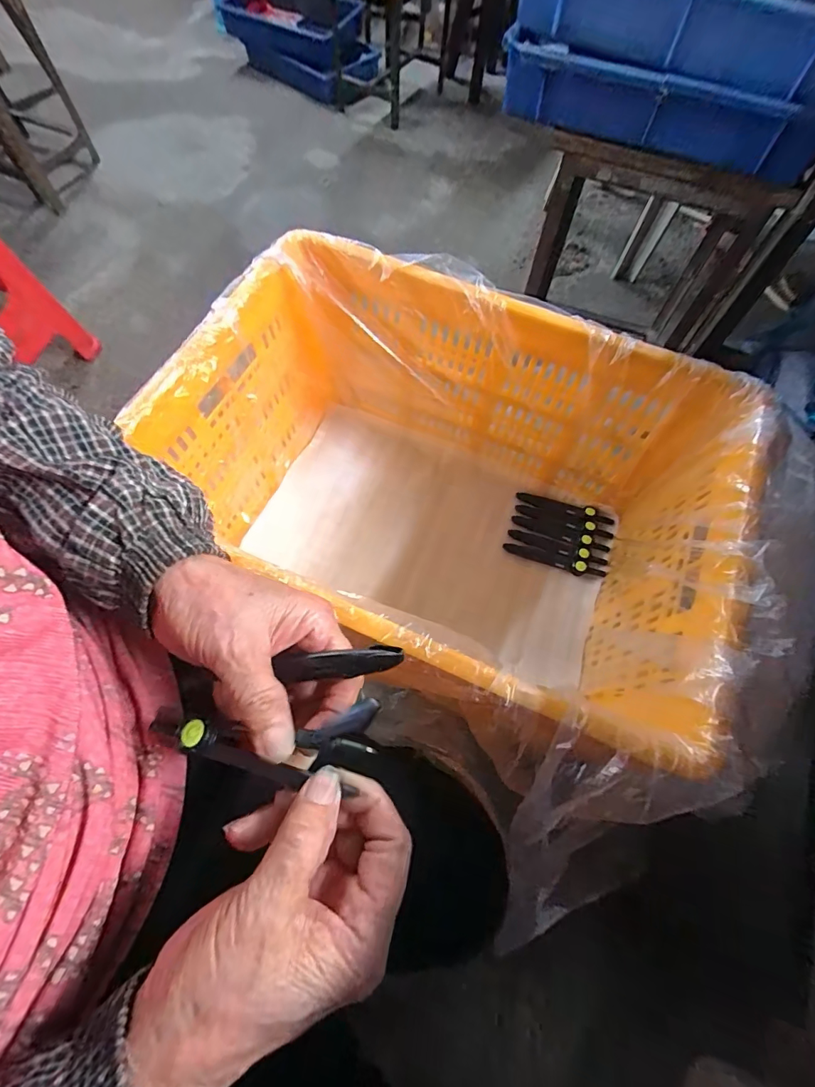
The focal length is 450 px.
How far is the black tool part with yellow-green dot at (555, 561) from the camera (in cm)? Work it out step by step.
Endpoints: (502, 547), (607, 552)
Physical size ≈ 13.5 cm
Apparent size = √((607 - 502)² + (552 - 547)²) = 105 px
Depth = focal length · physical size / apparent size = 450 · 13.5 / 105 = 57.9 cm
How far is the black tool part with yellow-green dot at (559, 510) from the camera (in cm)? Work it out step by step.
Endpoints: (518, 502), (615, 523)
Physical size ≈ 13.5 cm
Apparent size = √((615 - 518)² + (523 - 502)²) = 99 px
Depth = focal length · physical size / apparent size = 450 · 13.5 / 99 = 61.4 cm
